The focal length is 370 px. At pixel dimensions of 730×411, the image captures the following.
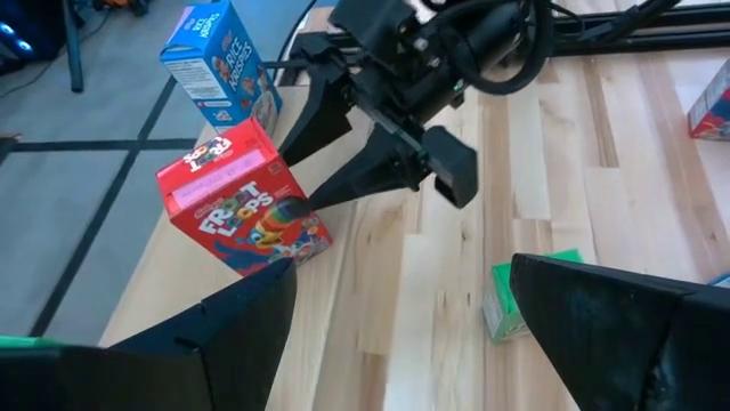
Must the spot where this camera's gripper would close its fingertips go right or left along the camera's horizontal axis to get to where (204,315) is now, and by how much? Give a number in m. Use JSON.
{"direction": "left", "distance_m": 0.041}

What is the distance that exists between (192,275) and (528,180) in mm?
410

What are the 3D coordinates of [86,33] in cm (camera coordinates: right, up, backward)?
(-228.1, 141.5, -295.3)

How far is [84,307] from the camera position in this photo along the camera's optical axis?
155.9 centimetres

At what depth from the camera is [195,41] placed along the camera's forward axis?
0.294 meters

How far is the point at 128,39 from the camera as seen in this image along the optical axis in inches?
109.02

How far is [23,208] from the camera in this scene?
1.984 meters

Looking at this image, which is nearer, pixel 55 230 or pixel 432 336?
pixel 432 336

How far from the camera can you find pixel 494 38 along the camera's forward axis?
0.259 metres

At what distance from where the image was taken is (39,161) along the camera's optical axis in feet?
7.153

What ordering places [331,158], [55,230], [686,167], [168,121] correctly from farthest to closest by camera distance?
[168,121] > [55,230] > [686,167] > [331,158]

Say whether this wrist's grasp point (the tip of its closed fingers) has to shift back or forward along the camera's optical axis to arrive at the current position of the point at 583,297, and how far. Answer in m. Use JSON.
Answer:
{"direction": "back", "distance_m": 0.035}

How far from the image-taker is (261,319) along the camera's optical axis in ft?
0.269

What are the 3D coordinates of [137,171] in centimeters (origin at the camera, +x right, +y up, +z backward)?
(-123.3, 19.7, -195.8)

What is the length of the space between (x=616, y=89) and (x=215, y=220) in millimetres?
578

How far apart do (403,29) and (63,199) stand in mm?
2409

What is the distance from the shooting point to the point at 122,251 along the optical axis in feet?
5.524

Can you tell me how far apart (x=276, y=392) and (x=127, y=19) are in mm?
3672

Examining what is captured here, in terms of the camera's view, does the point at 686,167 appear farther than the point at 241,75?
Yes

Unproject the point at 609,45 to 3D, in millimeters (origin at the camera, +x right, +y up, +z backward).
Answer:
(373, 252, -563)

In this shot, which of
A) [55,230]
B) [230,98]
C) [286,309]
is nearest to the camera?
[286,309]

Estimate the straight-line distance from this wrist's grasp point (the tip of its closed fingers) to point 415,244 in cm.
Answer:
36.0

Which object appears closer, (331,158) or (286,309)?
(286,309)

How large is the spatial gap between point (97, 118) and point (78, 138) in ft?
0.573

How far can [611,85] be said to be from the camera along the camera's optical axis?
53.8 centimetres

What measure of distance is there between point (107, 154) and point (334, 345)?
2250 mm

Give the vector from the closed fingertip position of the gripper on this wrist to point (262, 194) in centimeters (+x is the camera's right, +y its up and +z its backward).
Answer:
(-7.4, 2.8, -11.7)
